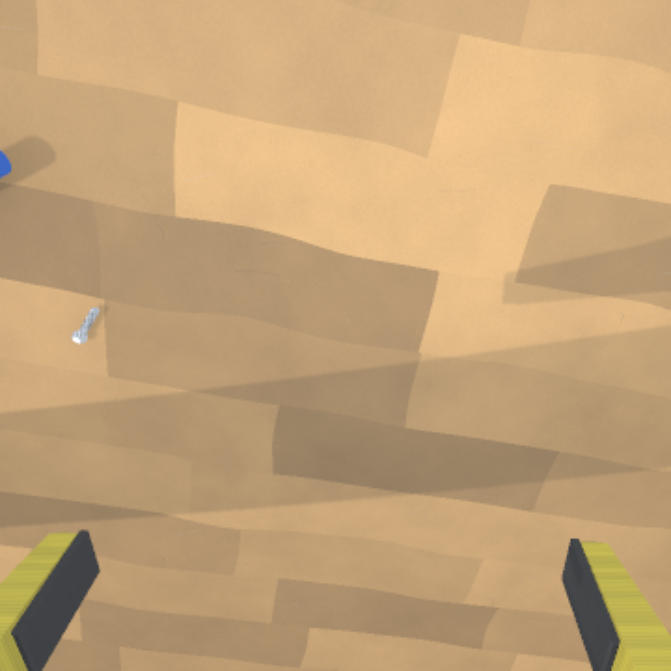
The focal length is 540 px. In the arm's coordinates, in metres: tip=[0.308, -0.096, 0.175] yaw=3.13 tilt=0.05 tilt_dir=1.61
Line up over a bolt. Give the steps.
Bolt: at (86, 327)
Going straight down, the gripper lands at: (358, 318)
Gap right in the picture ≈ -0.103 m
Gap up in the picture ≈ -0.004 m
Picture right, in the arm's axes = (cos(yaw), sin(yaw)) = (cos(3.13), sin(3.13)) = (-1.000, 0.012)
Picture up, in the arm's axes = (-sin(yaw), cos(yaw)) = (-0.012, -1.000)
Move = gap right × picture right + gap up × picture up = -0.103 × (-1.000, 0.012) + (-0.004) × (-0.012, -1.000) = (0.103, 0.003) m
Goal = tip + move = (0.308, -0.096) + (0.103, 0.003) = (0.411, -0.093) m
Distance to move = √(0.103² + 0.003²) = 0.103 m
Already lined up (within 0.02 m)? 0.103 ≥ 0.02, so no
